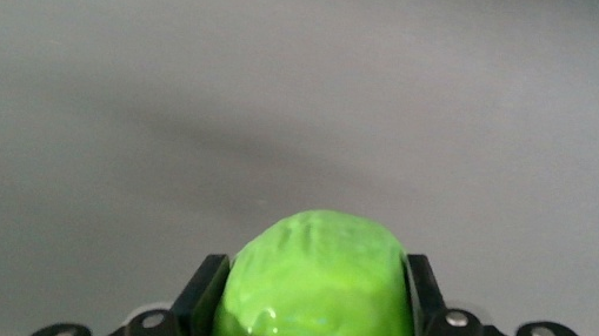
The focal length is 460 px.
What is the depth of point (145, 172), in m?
0.522
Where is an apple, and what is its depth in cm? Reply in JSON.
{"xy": [311, 291], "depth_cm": 11.0}
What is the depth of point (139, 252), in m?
0.539
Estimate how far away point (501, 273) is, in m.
0.522
